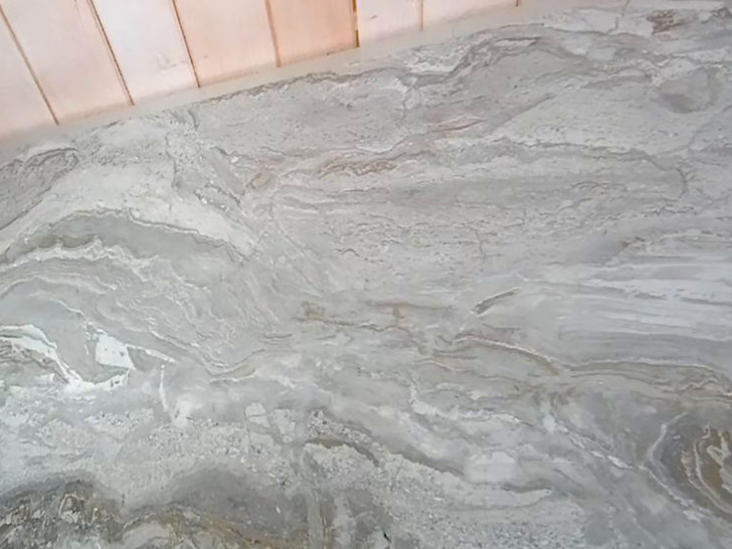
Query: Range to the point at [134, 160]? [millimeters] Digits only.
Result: 519
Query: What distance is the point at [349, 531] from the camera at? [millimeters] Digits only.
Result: 368
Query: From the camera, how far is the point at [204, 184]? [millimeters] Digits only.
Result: 499
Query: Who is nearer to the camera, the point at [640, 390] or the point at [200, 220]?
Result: point at [640, 390]
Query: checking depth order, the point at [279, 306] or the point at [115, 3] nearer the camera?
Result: point at [279, 306]
